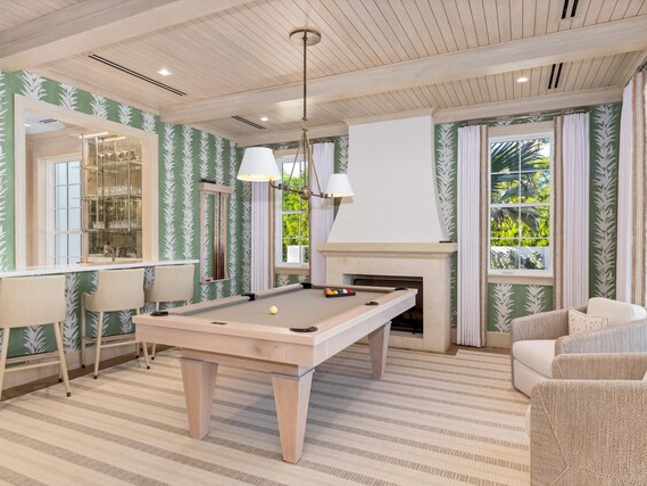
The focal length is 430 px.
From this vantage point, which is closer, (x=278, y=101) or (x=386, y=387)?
(x=386, y=387)

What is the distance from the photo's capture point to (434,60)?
3645mm

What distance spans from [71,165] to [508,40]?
5790 mm

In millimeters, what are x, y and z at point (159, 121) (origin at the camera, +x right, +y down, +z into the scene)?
(-1946, -1446, 5057)

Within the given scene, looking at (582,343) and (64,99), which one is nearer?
(582,343)

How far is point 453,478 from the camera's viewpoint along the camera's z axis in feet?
7.44

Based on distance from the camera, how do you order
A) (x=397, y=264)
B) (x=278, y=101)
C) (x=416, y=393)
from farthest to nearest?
(x=397, y=264) → (x=278, y=101) → (x=416, y=393)

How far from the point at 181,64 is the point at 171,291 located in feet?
7.48

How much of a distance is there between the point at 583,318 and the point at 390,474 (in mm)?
2024

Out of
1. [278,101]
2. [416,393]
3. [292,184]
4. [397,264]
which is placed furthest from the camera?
[292,184]

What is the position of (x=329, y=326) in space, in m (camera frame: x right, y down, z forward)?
(0.03, 0.45, 2.35)

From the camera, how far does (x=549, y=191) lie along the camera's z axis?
5.01m

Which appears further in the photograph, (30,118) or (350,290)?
(30,118)

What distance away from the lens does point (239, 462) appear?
2.42m

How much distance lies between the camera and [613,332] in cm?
283

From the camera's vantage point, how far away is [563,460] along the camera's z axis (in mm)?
1716

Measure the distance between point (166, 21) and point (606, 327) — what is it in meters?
3.62

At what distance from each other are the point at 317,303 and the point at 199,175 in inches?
123

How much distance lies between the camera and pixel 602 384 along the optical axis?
1.69m

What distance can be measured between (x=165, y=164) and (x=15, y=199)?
177 cm

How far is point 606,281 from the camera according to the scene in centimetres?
468

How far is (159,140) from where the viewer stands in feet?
16.6

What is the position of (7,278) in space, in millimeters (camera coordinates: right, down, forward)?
(-2352, 262, 3134)
